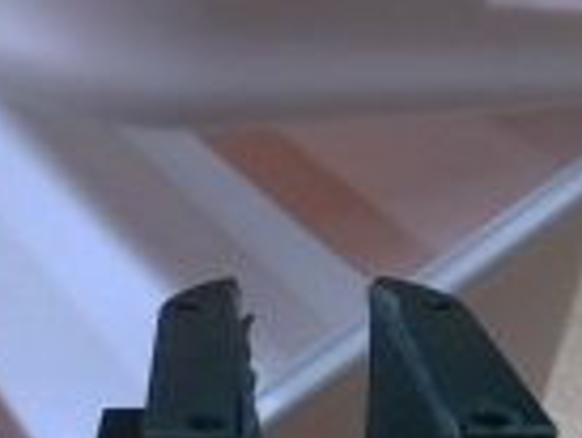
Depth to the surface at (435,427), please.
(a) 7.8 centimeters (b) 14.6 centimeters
a
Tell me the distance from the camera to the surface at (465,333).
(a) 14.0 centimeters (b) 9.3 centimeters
b
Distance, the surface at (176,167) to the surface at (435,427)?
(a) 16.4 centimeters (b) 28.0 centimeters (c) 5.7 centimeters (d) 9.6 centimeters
a
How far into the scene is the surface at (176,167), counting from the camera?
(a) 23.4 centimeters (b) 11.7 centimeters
a
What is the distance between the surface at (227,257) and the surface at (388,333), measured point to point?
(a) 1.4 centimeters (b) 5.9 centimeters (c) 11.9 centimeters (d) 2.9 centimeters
c
